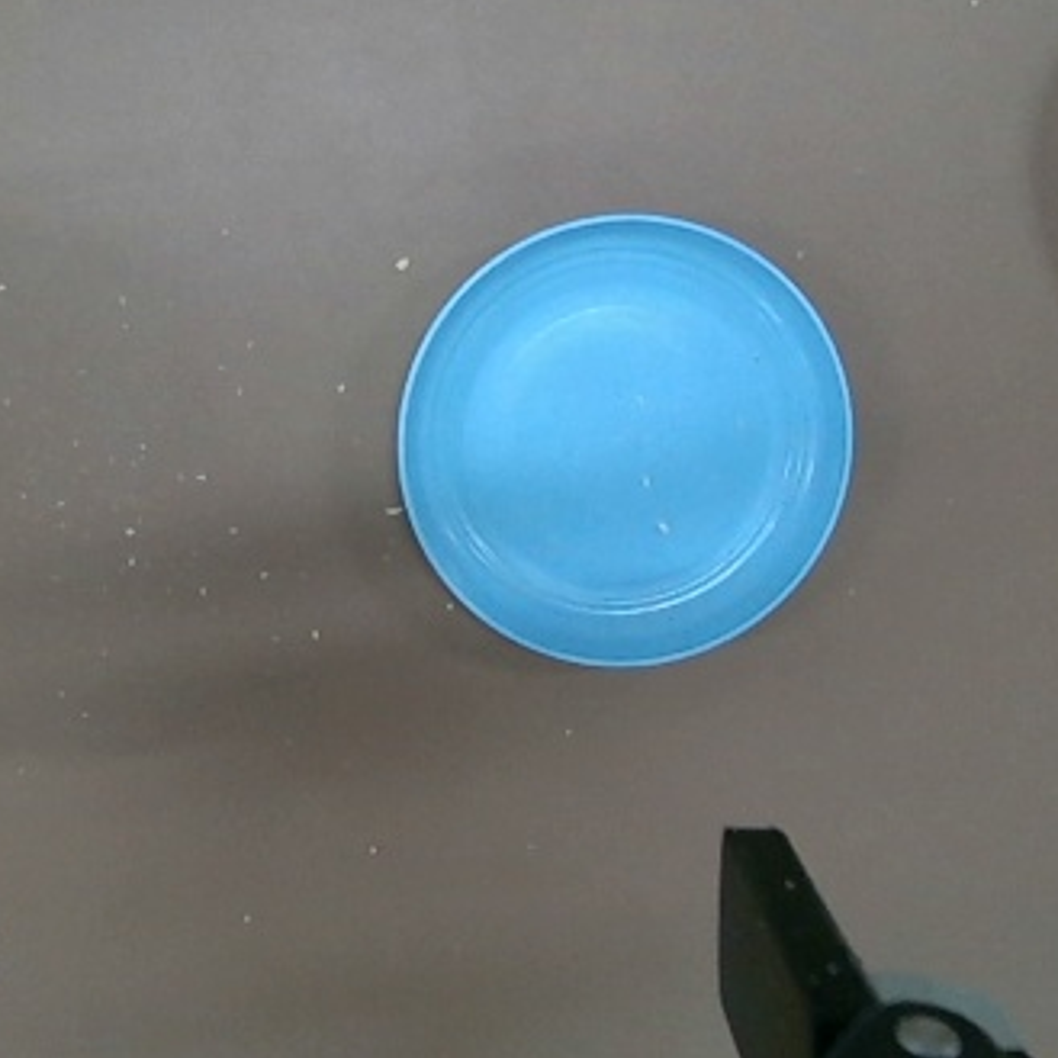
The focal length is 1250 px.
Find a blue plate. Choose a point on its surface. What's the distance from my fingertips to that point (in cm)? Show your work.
Where the fingertips would meet: pixel (357, 854), depth ≈ 16.4 cm
Blue plate: pixel (628, 410), depth ≈ 55.8 cm
Ahead = object depth - fingertip depth = 55.8 - 16.4 = 39.4 cm
Right of the fingertips ≈ 9.7 cm
Down from the fingertips ≈ -5.0 cm
Distance = √(ahead² + right² + down²) = √(39.4² + 9.7² + (-5.0)²) = 40.9 cm
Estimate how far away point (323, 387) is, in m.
0.559
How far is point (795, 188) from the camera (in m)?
0.555
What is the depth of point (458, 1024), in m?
0.594
